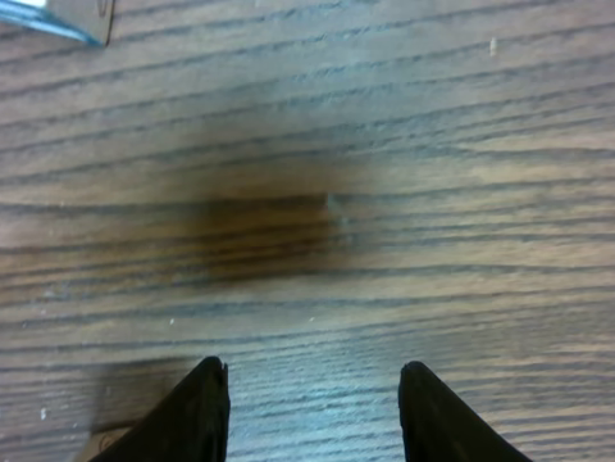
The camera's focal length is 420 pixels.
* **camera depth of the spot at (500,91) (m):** 0.117
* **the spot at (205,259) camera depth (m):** 0.122
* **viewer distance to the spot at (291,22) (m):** 0.112
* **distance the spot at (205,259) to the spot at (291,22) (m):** 0.070
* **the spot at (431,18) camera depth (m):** 0.113
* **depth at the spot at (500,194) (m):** 0.122
